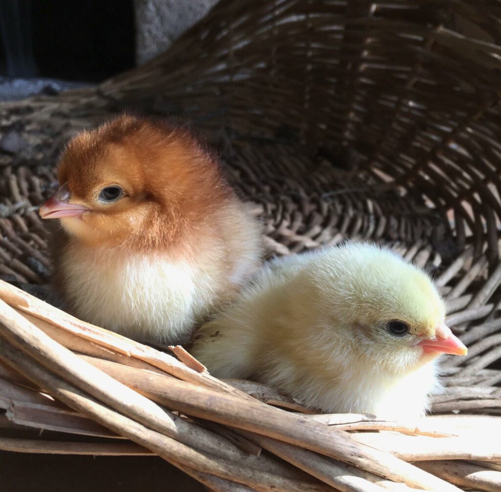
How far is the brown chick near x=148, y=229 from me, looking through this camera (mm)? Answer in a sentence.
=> From the viewpoint of this photo, the brown chick near x=148, y=229 is 228 mm away.
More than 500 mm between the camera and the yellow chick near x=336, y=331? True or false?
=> false
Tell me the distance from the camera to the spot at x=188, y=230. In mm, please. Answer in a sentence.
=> The spot at x=188, y=230 has a depth from the camera of 234 mm.
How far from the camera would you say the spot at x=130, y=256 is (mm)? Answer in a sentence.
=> In this image, the depth of the spot at x=130, y=256 is roughly 229 mm.
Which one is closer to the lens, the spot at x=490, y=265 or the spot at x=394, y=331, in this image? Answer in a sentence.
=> The nearer to the camera, of the spot at x=490, y=265 and the spot at x=394, y=331, is the spot at x=394, y=331.
